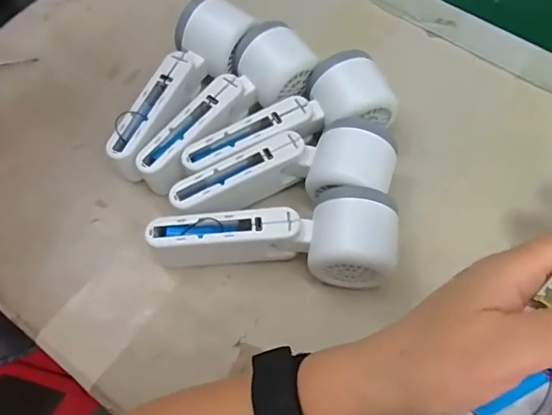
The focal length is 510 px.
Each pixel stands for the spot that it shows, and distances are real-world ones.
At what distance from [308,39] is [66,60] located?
0.216 m

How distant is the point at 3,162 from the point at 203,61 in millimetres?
177

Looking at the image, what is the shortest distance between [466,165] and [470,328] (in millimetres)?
224

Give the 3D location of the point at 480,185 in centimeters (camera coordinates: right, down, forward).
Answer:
(16.0, -1.7, 40.1)

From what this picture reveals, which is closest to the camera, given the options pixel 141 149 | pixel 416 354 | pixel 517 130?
pixel 416 354

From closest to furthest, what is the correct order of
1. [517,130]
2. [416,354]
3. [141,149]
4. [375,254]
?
[416,354] < [375,254] < [141,149] < [517,130]

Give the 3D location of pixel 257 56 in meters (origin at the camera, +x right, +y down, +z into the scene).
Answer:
(-0.014, -0.117, 0.397)

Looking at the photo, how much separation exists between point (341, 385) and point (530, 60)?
1.131 feet

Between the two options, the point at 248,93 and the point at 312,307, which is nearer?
the point at 312,307

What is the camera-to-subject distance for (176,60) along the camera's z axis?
0.403 metres

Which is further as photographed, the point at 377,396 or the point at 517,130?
the point at 517,130

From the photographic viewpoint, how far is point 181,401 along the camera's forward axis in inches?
10.77

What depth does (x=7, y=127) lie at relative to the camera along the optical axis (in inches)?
16.59

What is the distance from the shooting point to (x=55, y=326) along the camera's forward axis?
1.172 ft

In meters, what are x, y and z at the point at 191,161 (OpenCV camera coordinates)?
(-0.061, -0.033, 0.373)

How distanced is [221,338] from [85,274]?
0.112 metres

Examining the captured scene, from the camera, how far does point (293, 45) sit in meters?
0.397

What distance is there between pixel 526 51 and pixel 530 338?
1.061ft

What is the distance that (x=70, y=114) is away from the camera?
427 millimetres

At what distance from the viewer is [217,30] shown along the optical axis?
0.403 m

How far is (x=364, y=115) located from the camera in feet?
1.252

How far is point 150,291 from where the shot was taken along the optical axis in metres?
0.368

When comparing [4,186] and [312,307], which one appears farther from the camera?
[4,186]
